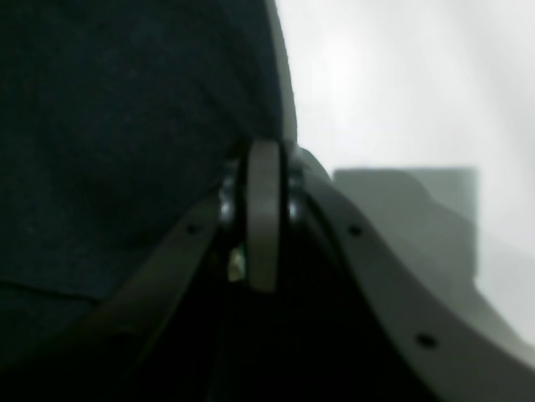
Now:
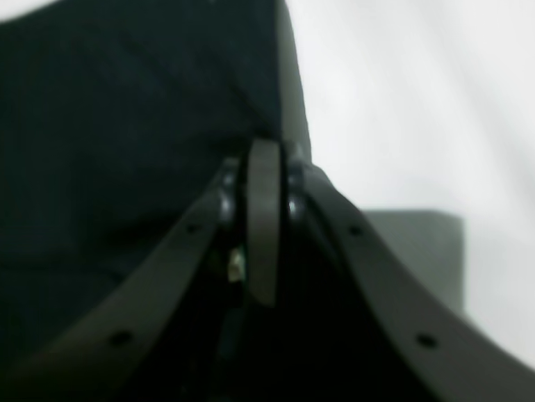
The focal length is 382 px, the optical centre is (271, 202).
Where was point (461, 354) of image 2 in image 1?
on the gripper
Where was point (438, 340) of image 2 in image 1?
on the gripper
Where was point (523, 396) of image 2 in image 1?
on the gripper
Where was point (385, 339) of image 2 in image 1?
on the gripper
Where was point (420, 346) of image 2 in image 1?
on the gripper
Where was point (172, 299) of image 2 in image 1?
on the gripper
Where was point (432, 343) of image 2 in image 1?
on the gripper
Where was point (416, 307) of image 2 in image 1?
on the gripper
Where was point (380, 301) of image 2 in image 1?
on the gripper
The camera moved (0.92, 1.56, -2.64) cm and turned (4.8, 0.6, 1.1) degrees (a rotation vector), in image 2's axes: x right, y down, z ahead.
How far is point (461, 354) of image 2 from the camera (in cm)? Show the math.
Match in image 1: it moves with the camera, so can't triangulate
Estimated depth ≈ 5.5 cm
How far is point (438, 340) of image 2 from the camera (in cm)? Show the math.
Match in image 1: it moves with the camera, so can't triangulate
Estimated depth ≈ 5.7 cm
